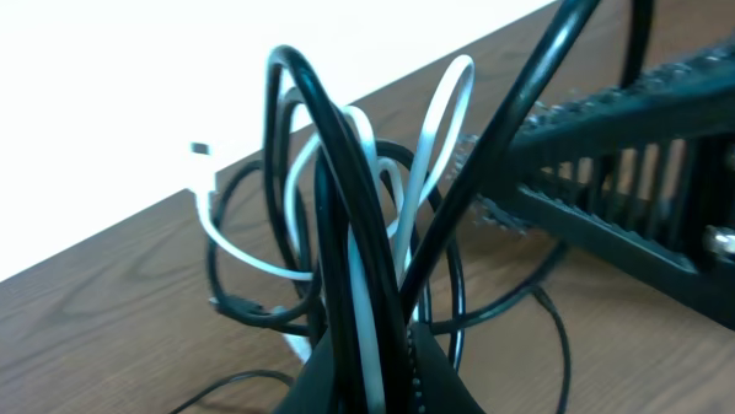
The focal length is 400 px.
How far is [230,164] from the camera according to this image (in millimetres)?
565

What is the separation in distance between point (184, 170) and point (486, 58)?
0.479 meters

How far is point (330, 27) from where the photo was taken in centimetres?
52.0

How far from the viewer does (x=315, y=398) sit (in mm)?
60

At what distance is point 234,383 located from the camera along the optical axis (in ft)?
1.220

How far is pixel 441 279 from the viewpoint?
40.1 cm

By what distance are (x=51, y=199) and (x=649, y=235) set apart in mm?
577

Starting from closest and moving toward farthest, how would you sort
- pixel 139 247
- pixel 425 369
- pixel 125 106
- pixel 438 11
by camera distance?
pixel 425 369
pixel 125 106
pixel 139 247
pixel 438 11

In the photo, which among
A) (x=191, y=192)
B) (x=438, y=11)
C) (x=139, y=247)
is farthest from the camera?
(x=438, y=11)

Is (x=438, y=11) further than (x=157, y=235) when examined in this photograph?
Yes

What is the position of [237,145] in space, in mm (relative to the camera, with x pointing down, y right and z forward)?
(-84, -178, 553)

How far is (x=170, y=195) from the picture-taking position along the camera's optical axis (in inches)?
21.50

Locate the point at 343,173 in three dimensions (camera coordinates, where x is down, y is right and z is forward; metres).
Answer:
(-0.006, -0.004, 0.068)

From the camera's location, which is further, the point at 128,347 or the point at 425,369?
the point at 128,347

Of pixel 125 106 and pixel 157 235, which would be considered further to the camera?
pixel 157 235

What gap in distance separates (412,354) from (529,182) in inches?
2.42

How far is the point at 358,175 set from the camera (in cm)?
6.8

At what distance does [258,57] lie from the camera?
0.496m

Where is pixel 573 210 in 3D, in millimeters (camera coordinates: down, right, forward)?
(1, 57, 109)

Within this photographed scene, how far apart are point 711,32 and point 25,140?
90.9 cm

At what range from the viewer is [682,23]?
1.986 ft

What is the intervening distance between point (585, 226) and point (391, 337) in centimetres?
6.8

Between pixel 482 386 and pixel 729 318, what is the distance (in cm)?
27.3
